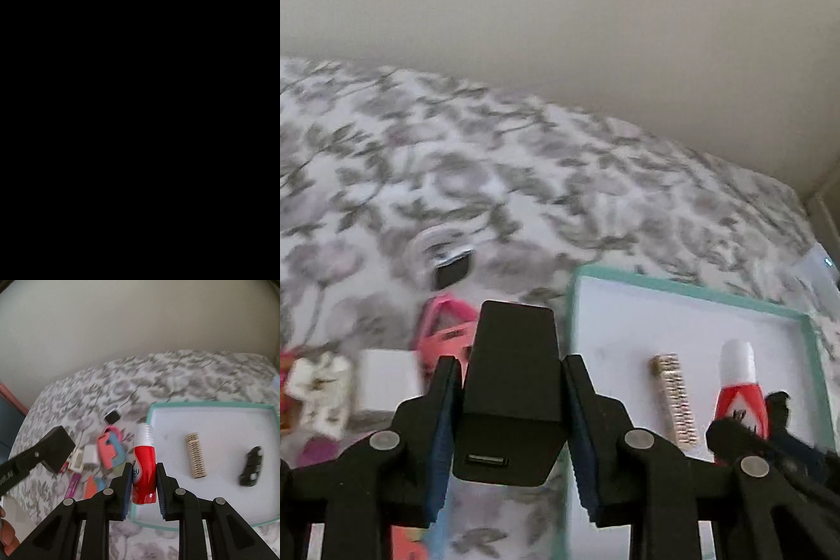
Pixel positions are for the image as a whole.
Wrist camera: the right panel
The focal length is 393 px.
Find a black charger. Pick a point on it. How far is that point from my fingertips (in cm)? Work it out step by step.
Where the fingertips would meet: pixel (505, 369), depth ~ 13.1 cm
Black charger: pixel (508, 403), depth ~ 9.5 cm
Ahead = object depth - fingertip depth = 9.5 - 13.1 = -3.6 cm
Right of the fingertips ~ 0.1 cm
Down from the fingertips ~ 0.0 cm
Straight-line distance = sqrt(ahead**2 + right**2 + down**2) = sqrt((-3.6)**2 + 0.1**2 + 0.0**2) = 3.6 cm
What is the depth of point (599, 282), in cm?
32.0
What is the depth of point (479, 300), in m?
0.305
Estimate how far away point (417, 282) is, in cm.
30.2
